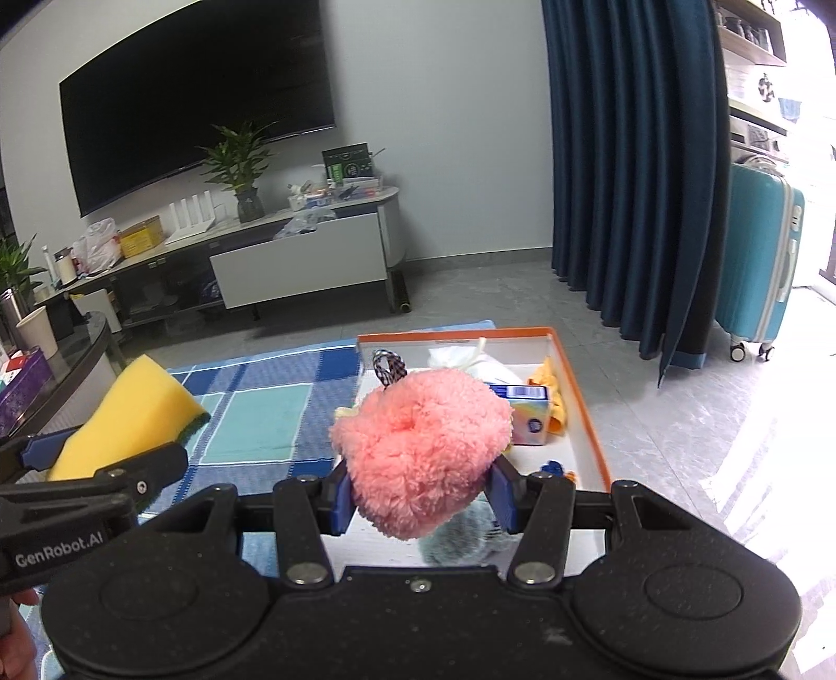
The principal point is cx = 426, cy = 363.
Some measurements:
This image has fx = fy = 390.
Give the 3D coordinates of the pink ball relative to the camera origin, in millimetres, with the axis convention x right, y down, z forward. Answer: (0, 22, 114)
